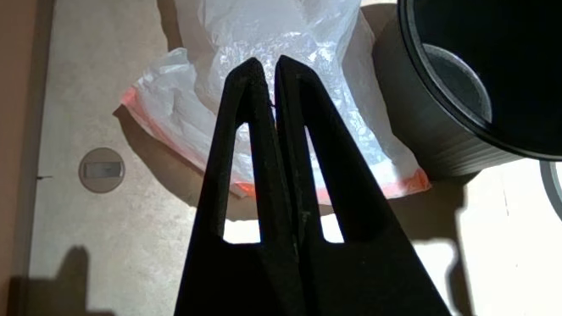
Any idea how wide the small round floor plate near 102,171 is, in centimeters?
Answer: 6.1 centimeters
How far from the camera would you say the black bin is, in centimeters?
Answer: 70.6 centimeters
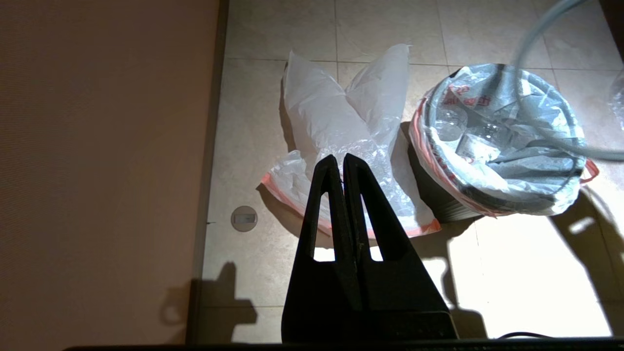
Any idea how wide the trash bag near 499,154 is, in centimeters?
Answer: 27.5 centimeters
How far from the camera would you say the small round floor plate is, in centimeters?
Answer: 76.4 centimeters
